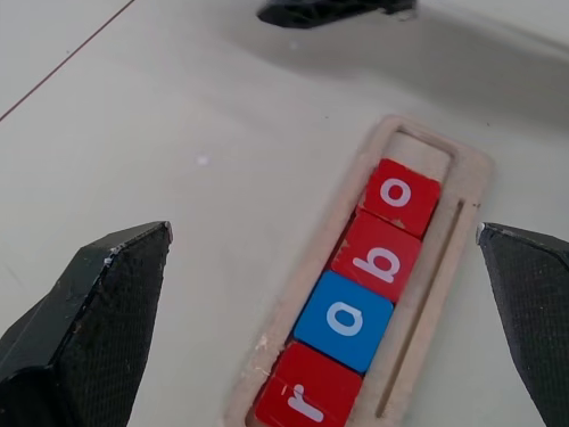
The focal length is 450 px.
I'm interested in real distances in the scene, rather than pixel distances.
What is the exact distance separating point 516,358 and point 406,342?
9.4 cm

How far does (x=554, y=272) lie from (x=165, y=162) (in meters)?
0.18

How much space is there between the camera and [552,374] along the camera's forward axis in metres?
0.07

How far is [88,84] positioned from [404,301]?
192mm

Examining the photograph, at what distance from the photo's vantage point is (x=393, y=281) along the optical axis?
7.21 inches

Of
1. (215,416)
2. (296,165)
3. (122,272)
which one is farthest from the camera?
(296,165)

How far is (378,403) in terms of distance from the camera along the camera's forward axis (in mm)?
167

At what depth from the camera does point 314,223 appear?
206mm

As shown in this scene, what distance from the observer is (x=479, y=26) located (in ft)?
0.87

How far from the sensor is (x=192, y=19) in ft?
0.85

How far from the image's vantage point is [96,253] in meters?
0.08

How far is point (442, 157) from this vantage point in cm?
22.5

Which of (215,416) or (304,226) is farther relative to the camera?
(304,226)

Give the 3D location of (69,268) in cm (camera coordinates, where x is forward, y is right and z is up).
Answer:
(7.3, -3.5, -0.9)

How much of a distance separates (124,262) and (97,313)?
0.01 metres

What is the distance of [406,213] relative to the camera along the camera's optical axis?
0.646 feet

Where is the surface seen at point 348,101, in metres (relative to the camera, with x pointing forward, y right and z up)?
(0.239, 0.034, 0.060)

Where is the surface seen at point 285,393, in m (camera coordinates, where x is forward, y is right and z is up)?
(0.162, 0.000, -0.065)

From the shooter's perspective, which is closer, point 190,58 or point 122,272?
point 122,272

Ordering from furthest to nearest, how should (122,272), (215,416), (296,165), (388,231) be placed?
1. (296,165)
2. (388,231)
3. (215,416)
4. (122,272)

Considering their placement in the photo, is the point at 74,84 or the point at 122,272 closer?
the point at 122,272

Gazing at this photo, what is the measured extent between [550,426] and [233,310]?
12.8 cm

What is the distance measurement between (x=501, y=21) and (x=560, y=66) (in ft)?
0.15
